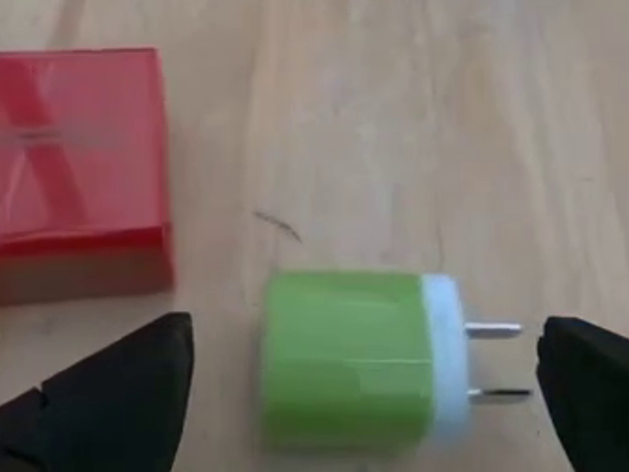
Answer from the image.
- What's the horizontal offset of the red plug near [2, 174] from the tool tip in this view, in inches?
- Left by 2.5 inches.
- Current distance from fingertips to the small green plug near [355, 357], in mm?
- ~5 millimeters.
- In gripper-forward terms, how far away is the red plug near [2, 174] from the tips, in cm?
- ~0.8 centimeters.
